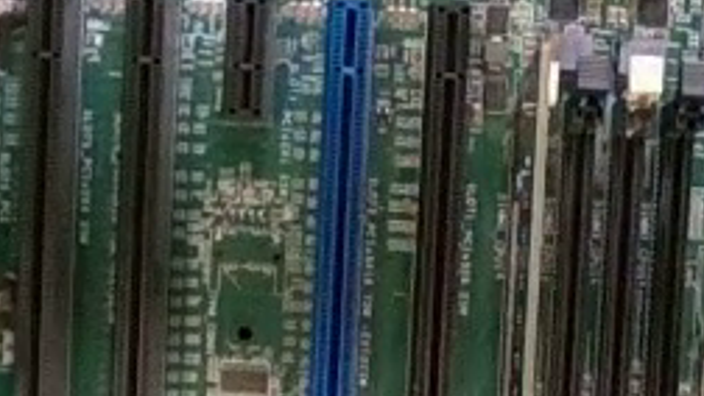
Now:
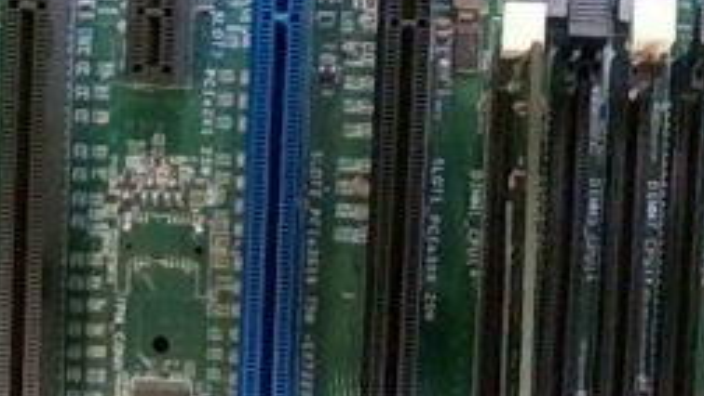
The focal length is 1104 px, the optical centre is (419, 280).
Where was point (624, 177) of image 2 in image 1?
[622, 199]
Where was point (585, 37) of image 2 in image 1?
[591, 89]
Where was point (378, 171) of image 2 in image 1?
[424, 194]
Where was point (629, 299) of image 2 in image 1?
[626, 298]
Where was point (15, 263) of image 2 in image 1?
[132, 267]
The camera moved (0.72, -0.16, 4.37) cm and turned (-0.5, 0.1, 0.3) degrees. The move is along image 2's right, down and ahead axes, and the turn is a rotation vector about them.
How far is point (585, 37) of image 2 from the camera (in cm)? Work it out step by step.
Match in image 1: (591, 89)
Lens distortion: small
Corrected for the turn = (591, 89) rotated by (0.5, -0.1, -0.3) degrees = (588, 78)
Disparity in y = 78 − 37 = 41 px
Pixels from centre = 78 − 280 = -202 px
Depth = (focal length × move down − pixels from centre × move ahead) / disparity = (1104 × (-0.16) − (-202) × 4.37) / 41 = (-176.64 − (-882.74)) / 41 = 706.1 / 41 = 17.2 cm
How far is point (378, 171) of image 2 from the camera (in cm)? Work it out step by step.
Match in image 1: (424, 194)
Lens distortion: small
Corrected for the turn = (424, 194) rotated by (0.5, -0.1, -0.3) degrees = (422, 184)
Disparity in x = 422 − 378 = 44 px
Pixels from centre = 422 − 419 = 3 px
Depth = (focal length × move right − pixels from centre × move ahead) / disparity = (1104 × 0.72 − 3 × 4.37) / 44 = (794.88 − 13.11) / 44 = 781.77 / 44 = 17.8 cm
